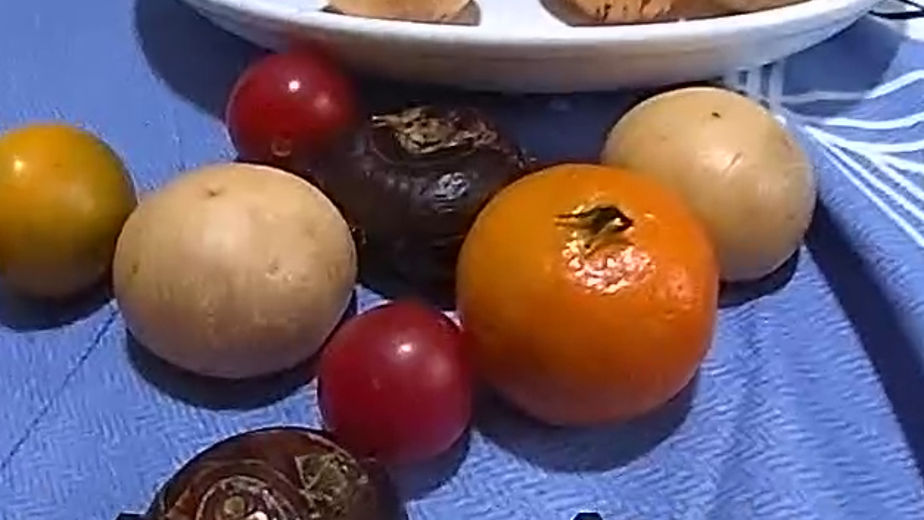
**Question:** Suppose a gust pushed the dark brown wrinkled fruit at <411, 181> leftward in the camera's view. Would that bring it nearer to the small orange fruit at <582, 274> side to side?
**Answer:** No

**Question:** If the image is revealed gradually from the bottom up, which of the dark brown wrinkled fruit at <411, 181> or the small orange fruit at <582, 274> appears last?
**Answer:** The dark brown wrinkled fruit

**Question:** If you scatter-plot the objects' pixel coordinates on matplotlib's default y-up axes without inverting them, which of the small orange fruit at <582, 274> or the dark brown wrinkled fruit at <411, 181> is plotted lower?
**Answer:** The dark brown wrinkled fruit

**Question:** Suppose the dark brown wrinkled fruit at <411, 181> is centered in the frame; which way should the camera turn to center the small orange fruit at <582, 274> instead, left or right?
**Answer:** Right

